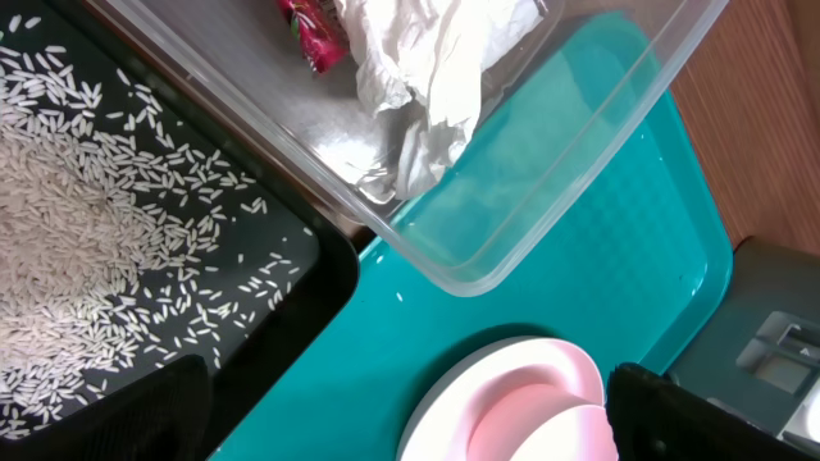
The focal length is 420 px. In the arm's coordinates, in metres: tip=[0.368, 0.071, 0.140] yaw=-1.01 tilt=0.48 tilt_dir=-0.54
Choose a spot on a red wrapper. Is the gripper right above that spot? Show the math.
Red wrapper: at (311, 18)
Going straight down, the gripper lands at: (293, 231)
Error right in the image ≈ 0.005 m
Error up in the image ≈ 0.096 m
Image right, in the arm's axes = (cos(yaw), sin(yaw)) = (cos(-1.01), sin(-1.01)) = (0.532, -0.847)
Image up, in the arm's axes = (-sin(yaw), cos(yaw)) = (0.847, 0.532)
Move = error right * image right + error up * image up = 0.005 * (0.532, -0.847) + 0.096 * (0.847, 0.532) = (0.084, 0.047) m
New position = tip + move = (0.368, 0.071) + (0.084, 0.047) = (0.452, 0.118) m
Distance to move = sqrt(0.084^2 + 0.047^2) = 0.096 m
Lined up (within 0.02 m)? 0.096 >= 0.02, so no
